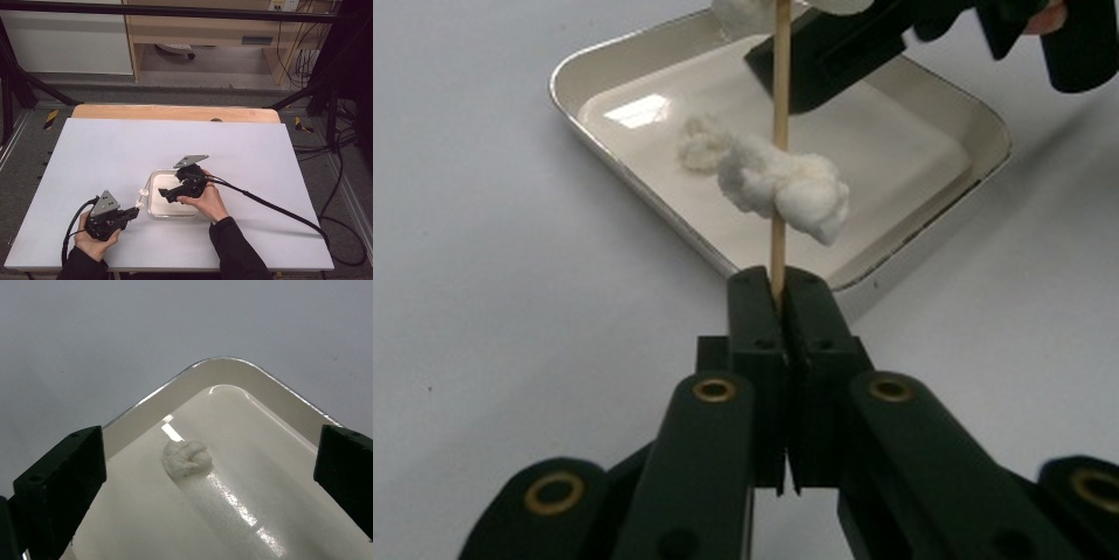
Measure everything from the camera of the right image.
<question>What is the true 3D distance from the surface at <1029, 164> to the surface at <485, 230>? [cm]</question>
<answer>23.1 cm or so.</answer>
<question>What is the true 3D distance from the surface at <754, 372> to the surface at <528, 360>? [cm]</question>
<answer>9.5 cm or so.</answer>
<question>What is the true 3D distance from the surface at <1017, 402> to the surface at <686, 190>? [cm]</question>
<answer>13.3 cm or so.</answer>
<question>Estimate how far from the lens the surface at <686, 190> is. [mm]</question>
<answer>It's 192 mm away.</answer>
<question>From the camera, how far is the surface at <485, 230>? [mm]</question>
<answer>Close to 170 mm.</answer>
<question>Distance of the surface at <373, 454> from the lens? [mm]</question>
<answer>123 mm.</answer>
